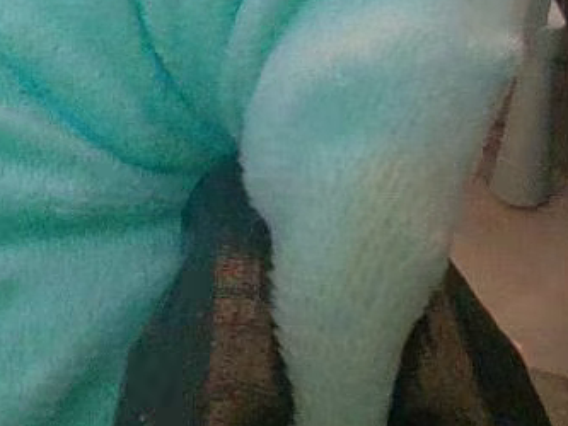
How far is pixel [115, 239] from where the picture was taken in m?
Answer:
0.097 m
Range to pixel [63, 161] in m?
Answer:
0.095 m
Depth of pixel [179, 143] from the viewer in m?
Answer:
0.097 m
Pick the nearer of pixel [255, 184] and pixel [5, 169].
Answer:
pixel [255, 184]
Please tell me the depth of pixel [507, 57] as seen from the camera. (Unit: m)
Answer:
0.064 m
Tell me the distance between the camera and pixel [306, 201]. (Unit: m)
Answer:
0.062 m
